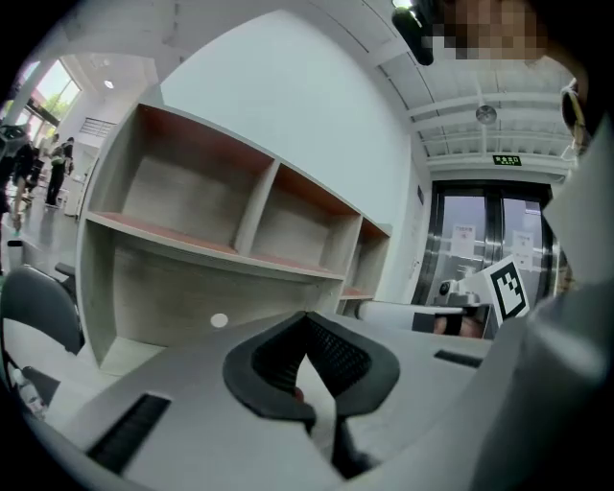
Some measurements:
**Question:** Find the depth of the surface at (185, 316). Reply in plain English.
**Answer:** I'd say 30.2 cm.

**Question:** Find the depth of the surface at (256, 138). Reply in plain English.
**Answer:** I'd say 35.0 cm.

**Question:** Find the depth of the surface at (186, 268). Reply in plain English.
**Answer:** I'd say 29.9 cm.

**Question:** Find the depth of the surface at (200, 256). Reply in plain English.
**Answer:** I'd say 30.9 cm.

**Question:** Find the depth of the surface at (331, 170). Reply in plain English.
**Answer:** I'd say 51.9 cm.

**Question:** Find the depth of the surface at (279, 131). Reply in plain English.
**Answer:** I'd say 38.4 cm.

